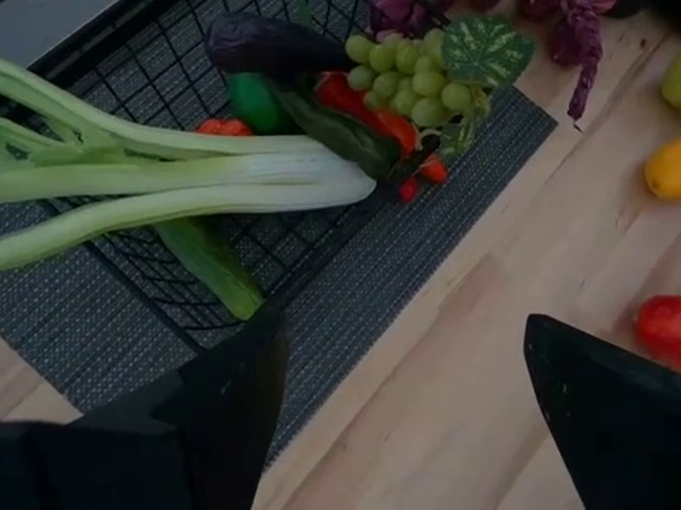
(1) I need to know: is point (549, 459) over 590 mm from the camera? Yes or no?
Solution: No
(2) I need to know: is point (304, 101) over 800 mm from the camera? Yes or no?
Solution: No
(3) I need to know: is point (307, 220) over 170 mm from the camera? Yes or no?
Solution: Yes
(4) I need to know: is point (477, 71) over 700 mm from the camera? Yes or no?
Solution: No
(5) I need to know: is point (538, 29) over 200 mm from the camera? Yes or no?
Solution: Yes
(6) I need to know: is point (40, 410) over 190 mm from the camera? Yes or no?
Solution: Yes
